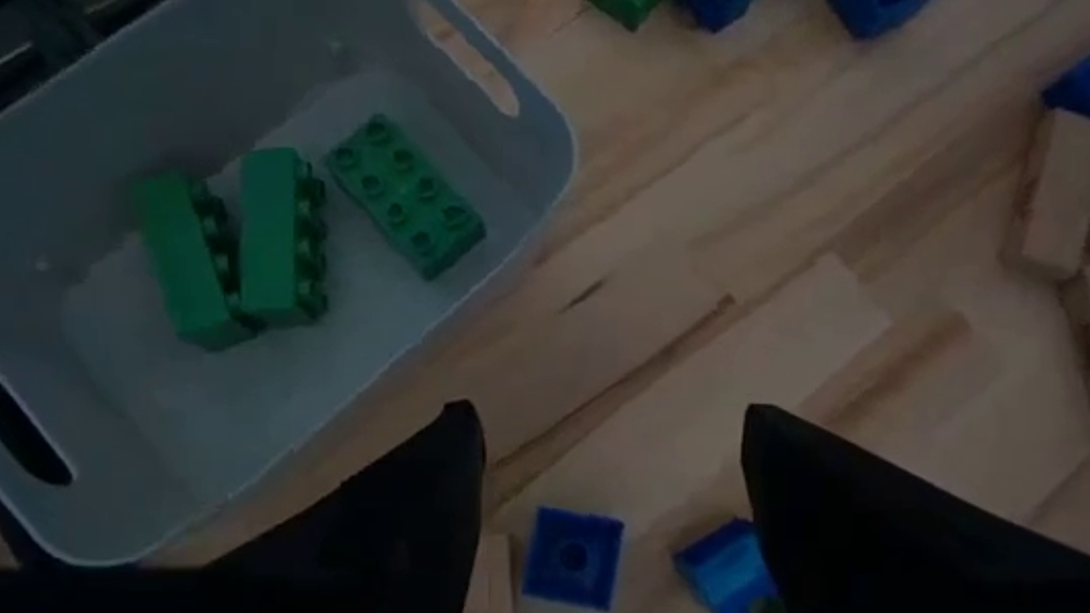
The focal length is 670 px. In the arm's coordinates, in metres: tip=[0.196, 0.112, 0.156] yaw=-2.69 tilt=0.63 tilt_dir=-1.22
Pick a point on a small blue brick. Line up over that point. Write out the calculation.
Small blue brick: at (571, 562)
Where the gripper would land: (558, 484)
Gap right in the image ≈ 0.003 m
Gap up in the image ≈ -0.029 m
Image right, in the arm's axes = (cos(yaw), sin(yaw)) = (cos(-2.69), sin(-2.69)) = (-0.900, -0.436)
Image up, in the arm's axes = (-sin(yaw), cos(yaw)) = (0.436, -0.900)
Move = gap right × image right + gap up × image up = 0.003 × (-0.900, -0.436) + (-0.029) × (0.436, -0.900) = (-0.015, 0.025) m
Target = tip + move = (0.196, 0.112) + (-0.015, 0.025) = (0.181, 0.137) m
Distance to move = √((-0.015)² + 0.025²) = 0.029 m
Already lined up (within 0.02 m)? 0.029 ≥ 0.02, so no
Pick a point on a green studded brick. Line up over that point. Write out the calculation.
Green studded brick: at (425, 218)
Where the gripper would land: (558, 484)
Gap right in the image ≈ -0.054 m
Gap up in the image ≈ 0.101 m
Image right, in the arm's axes = (cos(yaw), sin(yaw)) = (cos(-2.69), sin(-2.69)) = (-0.900, -0.436)
Image up, in the arm's axes = (-sin(yaw), cos(yaw)) = (0.436, -0.900)
Move = gap right × image right + gap up × image up = -0.054 × (-0.900, -0.436) + 0.101 × (0.436, -0.900) = (0.093, -0.067) m
Target = tip + move = (0.196, 0.112) + (0.093, -0.067) = (0.289, 0.045) m
Distance to move = √(0.093² + (-0.067)²) = 0.115 m
Already lined up (within 0.02 m)? 0.115 ≥ 0.02, so no
